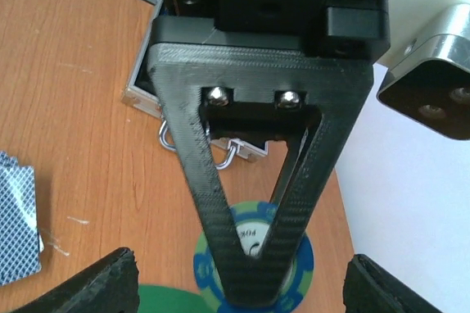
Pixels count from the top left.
- TCP delta to the blue disc: 0 cm right, 0 cm up and 2 cm forward
